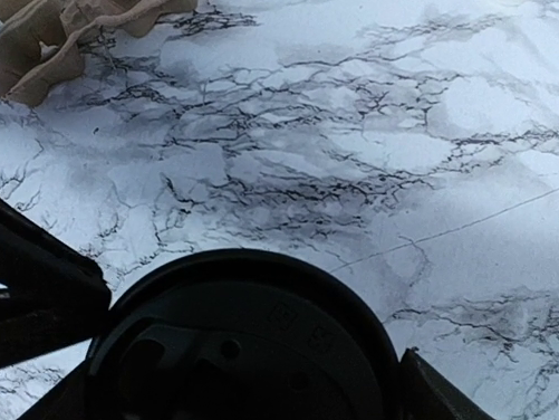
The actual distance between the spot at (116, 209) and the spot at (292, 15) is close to 189 millimetres.
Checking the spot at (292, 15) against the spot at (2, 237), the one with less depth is the spot at (2, 237).
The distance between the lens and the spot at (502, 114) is 221 millimetres.
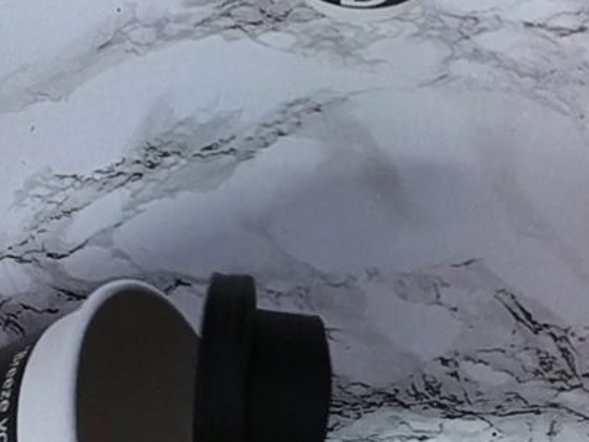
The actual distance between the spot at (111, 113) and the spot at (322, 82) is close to 80 millimetres.
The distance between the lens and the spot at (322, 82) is 177 millimetres.
